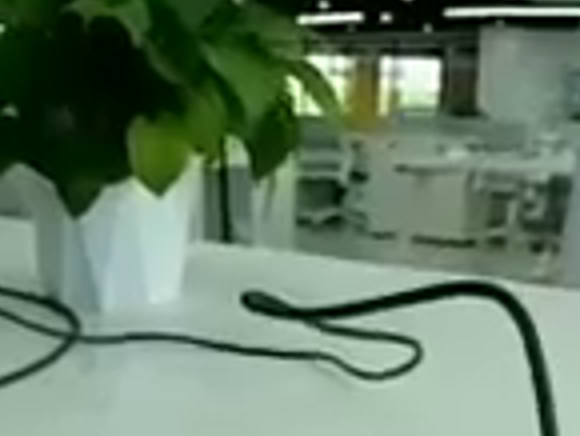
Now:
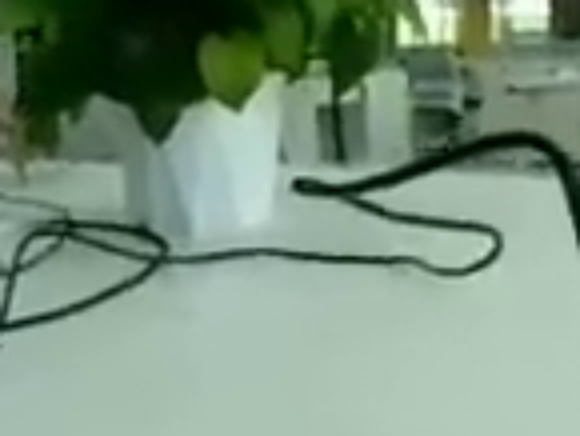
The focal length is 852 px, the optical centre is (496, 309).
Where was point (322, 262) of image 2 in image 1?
[236, 353]
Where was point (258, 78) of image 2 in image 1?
[182, 164]
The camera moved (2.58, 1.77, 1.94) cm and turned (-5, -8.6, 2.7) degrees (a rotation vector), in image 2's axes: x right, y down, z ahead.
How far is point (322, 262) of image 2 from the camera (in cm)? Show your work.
In image 1: (236, 353)
Lens distortion: too large to triangulate
Estimated depth ≈ 57.3 cm
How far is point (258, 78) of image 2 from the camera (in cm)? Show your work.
In image 1: (182, 164)
Lens distortion: too large to triangulate
Estimated depth ≈ 57.0 cm
